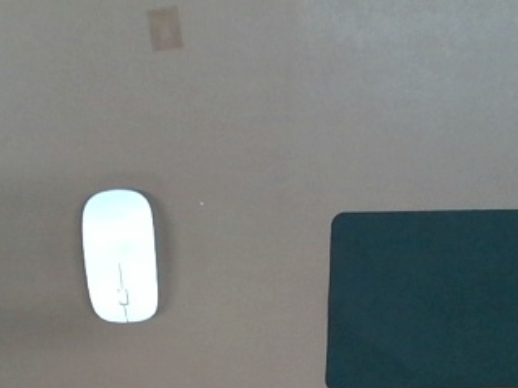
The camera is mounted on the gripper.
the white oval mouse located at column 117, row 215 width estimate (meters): 0.057
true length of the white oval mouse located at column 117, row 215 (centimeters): 11.1
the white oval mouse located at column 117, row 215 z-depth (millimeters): 507
